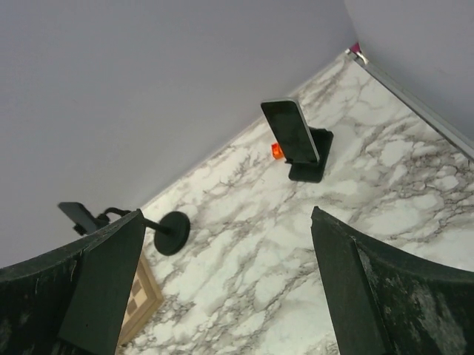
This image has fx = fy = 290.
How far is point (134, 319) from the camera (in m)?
0.644
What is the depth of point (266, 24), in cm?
57.1
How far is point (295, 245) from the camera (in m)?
0.535
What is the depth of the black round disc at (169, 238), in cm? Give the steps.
True span ≈ 10.7 cm
Edge pixels: (164, 254), (180, 212)
Apparent span = √((180 − 164)² + (254 − 212)²) = 45 px
Depth = focal length × true span ÷ apparent span = 290 × 10.7 ÷ 45 = 69.0 cm
